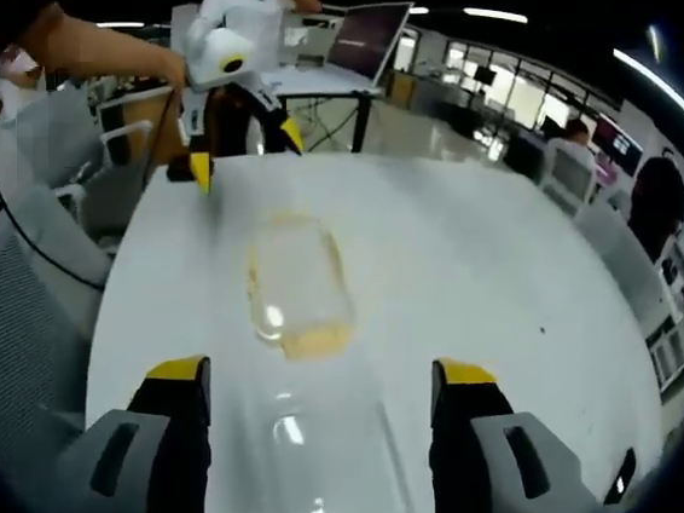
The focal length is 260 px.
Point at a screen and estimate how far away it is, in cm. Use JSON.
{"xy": [372, 40], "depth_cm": 44.7}
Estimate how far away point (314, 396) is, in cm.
19.9
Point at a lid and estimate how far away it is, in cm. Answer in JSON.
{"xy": [297, 282], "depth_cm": 28.5}
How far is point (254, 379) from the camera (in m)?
0.204
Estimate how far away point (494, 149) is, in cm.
328.5
